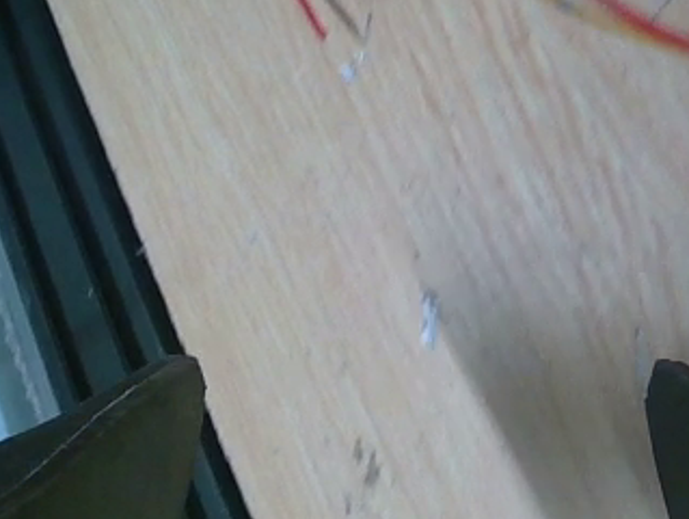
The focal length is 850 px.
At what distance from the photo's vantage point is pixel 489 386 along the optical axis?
175mm

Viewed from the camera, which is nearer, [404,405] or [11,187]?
[404,405]

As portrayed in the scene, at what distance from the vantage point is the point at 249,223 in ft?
0.74

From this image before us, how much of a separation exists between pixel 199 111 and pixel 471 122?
0.09 metres

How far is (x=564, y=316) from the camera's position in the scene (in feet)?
0.54

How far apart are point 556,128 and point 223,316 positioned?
0.11 metres

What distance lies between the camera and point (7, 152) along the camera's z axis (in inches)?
12.50

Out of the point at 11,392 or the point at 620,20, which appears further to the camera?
the point at 11,392

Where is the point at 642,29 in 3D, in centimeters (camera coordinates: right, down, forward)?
(5.5, -4.3, 15.3)

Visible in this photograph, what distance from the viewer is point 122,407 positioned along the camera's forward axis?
0.395 feet

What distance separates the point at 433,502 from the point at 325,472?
3.3cm

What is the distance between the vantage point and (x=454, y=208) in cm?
18.2

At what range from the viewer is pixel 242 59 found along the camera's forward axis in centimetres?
23.0

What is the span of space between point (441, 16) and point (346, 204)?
0.160 ft

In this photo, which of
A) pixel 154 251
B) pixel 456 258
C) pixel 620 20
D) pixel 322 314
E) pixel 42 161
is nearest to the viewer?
pixel 620 20

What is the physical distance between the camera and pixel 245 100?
0.752 feet

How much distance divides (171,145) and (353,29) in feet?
0.24

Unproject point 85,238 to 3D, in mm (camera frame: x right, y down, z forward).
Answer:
(-81, -6, 279)

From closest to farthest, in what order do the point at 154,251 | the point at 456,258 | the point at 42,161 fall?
the point at 456,258 < the point at 154,251 < the point at 42,161

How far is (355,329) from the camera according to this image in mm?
201

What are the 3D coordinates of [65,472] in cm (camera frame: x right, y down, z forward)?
(-3.2, 2.5, 10.1)

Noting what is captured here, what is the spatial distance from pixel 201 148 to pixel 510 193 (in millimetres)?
102

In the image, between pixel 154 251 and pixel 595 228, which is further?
pixel 154 251
